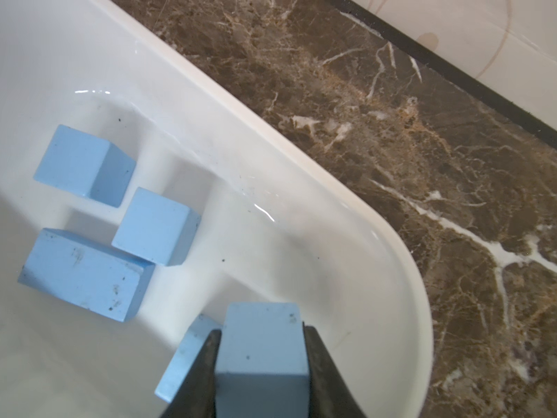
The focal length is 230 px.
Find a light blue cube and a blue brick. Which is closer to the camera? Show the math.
Light blue cube: pixel (85, 166), depth ≈ 12.1 cm
Blue brick: pixel (261, 368), depth ≈ 7.5 cm
Comparison: 7.5 < 12.1
Closer to the camera: blue brick
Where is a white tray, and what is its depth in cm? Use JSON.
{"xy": [32, 66], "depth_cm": 15.6}
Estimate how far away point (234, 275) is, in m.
0.145
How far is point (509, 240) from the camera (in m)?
0.164
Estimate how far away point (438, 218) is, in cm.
16.3
